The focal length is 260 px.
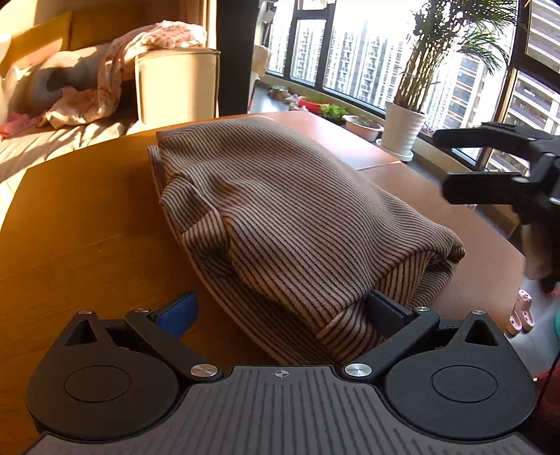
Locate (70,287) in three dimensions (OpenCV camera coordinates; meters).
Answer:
(-0.166, 0.044, 0.154)

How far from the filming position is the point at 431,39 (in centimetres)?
121.6

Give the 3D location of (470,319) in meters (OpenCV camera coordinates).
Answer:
(0.073, 0.034, 0.077)

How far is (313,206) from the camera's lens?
195mm

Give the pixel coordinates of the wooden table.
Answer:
[88, 238]

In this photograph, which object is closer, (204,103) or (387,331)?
(387,331)

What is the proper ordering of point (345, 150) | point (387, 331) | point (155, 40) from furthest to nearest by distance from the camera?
point (155, 40) > point (345, 150) > point (387, 331)

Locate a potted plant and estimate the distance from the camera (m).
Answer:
(403, 130), 1.634 m

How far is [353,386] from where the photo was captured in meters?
0.053

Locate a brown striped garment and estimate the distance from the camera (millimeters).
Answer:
[287,217], 184 millimeters

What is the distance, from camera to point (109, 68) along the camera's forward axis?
519 mm

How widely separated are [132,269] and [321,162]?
19.7cm

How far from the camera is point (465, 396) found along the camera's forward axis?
0.041 m

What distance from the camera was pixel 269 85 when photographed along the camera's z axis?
3360mm

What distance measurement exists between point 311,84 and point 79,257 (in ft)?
10.709

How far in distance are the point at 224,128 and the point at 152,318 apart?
9.59 inches

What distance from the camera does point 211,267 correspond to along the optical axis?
0.548ft

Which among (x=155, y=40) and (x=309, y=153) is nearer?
(x=309, y=153)

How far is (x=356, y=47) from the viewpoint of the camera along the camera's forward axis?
2.134 m

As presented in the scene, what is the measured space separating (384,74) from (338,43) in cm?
68.1
